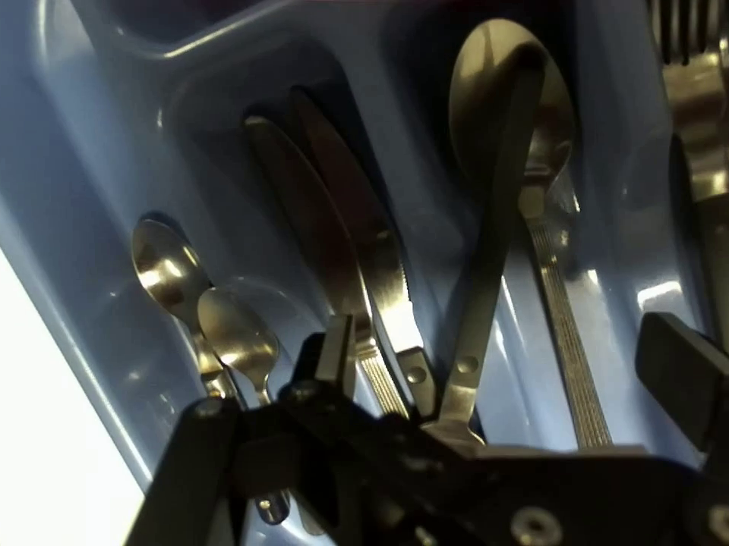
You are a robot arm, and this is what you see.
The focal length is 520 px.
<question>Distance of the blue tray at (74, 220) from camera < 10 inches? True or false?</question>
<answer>true</answer>
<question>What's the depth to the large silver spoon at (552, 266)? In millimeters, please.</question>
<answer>191 millimeters</answer>
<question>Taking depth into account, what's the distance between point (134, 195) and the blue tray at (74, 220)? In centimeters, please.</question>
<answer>2.4 centimeters</answer>
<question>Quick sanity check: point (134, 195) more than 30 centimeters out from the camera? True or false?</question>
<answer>false</answer>
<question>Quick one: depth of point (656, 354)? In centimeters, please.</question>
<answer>14.2 centimeters</answer>
